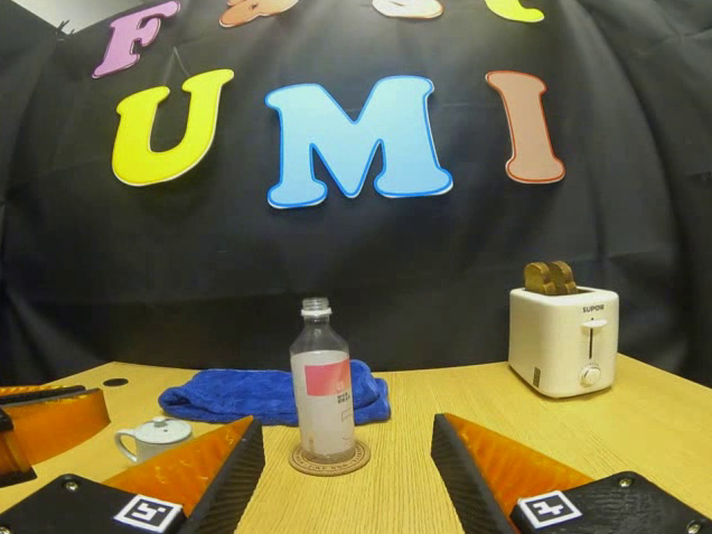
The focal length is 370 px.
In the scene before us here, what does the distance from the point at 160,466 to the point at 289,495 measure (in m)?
0.26

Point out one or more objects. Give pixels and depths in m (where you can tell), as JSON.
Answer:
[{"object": "white teapot", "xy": [151, 437], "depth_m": 0.266}, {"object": "folded blue towel", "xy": [264, 395], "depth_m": 0.495}, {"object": "white toaster", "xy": [563, 339], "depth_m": 0.421}, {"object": "round coaster", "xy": [329, 460], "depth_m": 0.335}, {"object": "water bottle", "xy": [322, 384]}]

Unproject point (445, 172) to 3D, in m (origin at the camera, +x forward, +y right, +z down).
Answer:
(0.670, 0.176, -0.209)

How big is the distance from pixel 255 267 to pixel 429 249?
34.1cm

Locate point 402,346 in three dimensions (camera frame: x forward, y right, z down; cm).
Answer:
(67.7, 9.1, 17.5)

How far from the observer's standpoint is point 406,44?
69.2 centimetres

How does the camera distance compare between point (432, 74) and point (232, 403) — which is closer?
point (232, 403)

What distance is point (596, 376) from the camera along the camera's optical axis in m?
0.40

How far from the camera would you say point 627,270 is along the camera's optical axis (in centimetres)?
64.5

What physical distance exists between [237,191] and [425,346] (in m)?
0.52

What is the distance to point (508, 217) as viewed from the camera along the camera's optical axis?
0.67 m

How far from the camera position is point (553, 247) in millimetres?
662

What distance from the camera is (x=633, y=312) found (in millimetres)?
640

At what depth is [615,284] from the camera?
647mm

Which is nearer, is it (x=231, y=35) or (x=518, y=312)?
(x=518, y=312)

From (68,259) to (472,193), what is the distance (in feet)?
2.98

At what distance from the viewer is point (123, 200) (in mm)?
701

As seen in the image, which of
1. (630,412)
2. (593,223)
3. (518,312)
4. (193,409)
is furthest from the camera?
(593,223)
